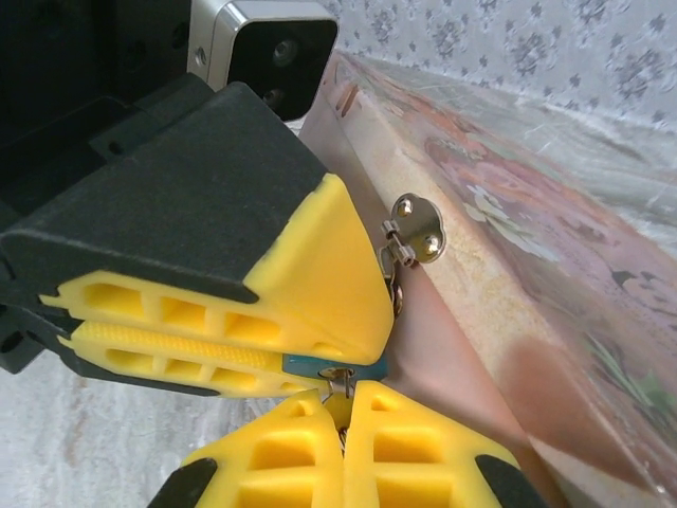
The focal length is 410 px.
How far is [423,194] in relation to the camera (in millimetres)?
102

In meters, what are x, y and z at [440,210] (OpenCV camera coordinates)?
(0.024, -0.010, 0.097)

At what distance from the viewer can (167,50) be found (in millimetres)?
106

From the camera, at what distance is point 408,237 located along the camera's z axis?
0.336 feet

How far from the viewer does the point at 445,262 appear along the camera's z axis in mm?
95

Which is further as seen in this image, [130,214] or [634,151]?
[634,151]

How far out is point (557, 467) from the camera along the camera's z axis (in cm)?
7.2

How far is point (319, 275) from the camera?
0.080 meters

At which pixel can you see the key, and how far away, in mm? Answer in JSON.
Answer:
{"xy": [342, 382], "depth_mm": 97}

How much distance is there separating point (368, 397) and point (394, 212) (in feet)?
0.152

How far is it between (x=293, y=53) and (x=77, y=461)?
264mm

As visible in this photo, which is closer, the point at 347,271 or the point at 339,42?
the point at 347,271

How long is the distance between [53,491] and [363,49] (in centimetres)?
64.9

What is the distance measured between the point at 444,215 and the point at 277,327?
0.047 m

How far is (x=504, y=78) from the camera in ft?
1.635

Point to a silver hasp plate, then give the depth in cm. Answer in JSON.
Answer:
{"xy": [415, 228], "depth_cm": 10.1}

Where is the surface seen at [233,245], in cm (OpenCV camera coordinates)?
(-1.8, -0.1, 7.0)

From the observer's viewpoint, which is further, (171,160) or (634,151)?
(634,151)

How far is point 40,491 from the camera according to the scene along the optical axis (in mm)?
238
